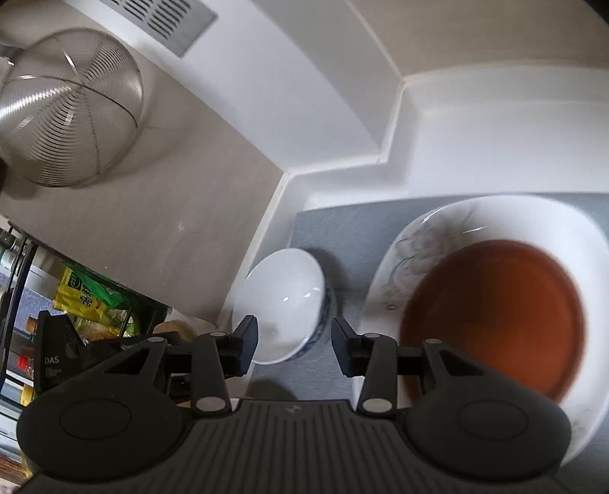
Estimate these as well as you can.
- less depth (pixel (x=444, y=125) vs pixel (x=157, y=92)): pixel (x=157, y=92)
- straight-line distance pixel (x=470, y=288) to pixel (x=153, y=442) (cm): 22
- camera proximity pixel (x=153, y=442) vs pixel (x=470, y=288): pixel (x=153, y=442)
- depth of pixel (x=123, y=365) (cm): 7
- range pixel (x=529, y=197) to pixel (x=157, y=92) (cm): 35
